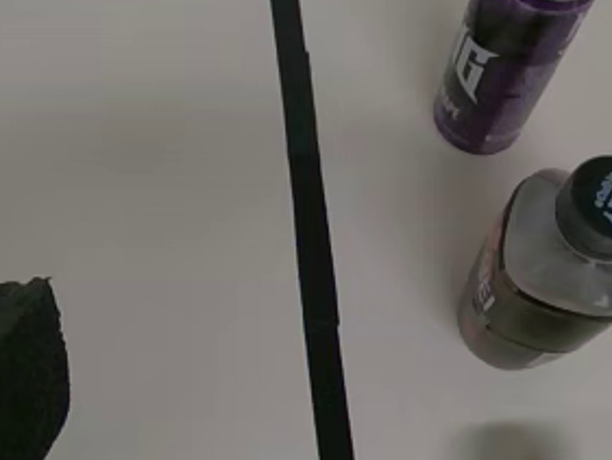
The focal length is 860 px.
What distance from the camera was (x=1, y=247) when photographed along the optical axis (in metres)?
0.49

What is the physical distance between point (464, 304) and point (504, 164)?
108 mm

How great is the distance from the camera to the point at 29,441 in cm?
10.7

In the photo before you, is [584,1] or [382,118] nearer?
[584,1]

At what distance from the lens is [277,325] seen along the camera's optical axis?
474 mm

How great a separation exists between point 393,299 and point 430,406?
6.4 centimetres

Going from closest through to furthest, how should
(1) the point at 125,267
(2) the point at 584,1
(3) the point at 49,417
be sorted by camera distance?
(3) the point at 49,417, (2) the point at 584,1, (1) the point at 125,267

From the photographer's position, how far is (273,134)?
520 millimetres

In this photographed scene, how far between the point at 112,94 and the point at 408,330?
0.22 m

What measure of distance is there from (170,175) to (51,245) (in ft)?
0.25

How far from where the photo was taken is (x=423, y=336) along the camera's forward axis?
47.5 cm

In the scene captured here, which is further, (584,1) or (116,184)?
(116,184)

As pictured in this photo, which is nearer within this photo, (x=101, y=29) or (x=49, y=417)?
(x=49, y=417)

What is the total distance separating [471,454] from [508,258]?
0.448 ft

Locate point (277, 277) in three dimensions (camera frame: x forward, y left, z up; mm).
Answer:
(485, 15, -27)

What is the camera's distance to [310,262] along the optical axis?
0.49m

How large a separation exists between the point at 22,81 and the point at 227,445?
247mm

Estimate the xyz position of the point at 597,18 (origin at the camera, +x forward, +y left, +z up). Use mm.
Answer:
(567, -199, 145)

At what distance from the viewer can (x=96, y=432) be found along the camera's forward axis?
44.9 centimetres

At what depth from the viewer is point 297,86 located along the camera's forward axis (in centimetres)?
53.4

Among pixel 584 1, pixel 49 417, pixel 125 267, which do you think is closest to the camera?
pixel 49 417

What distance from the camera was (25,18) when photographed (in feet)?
1.79

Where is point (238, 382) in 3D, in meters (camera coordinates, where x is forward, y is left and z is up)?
(0.462, 0.035, -0.081)
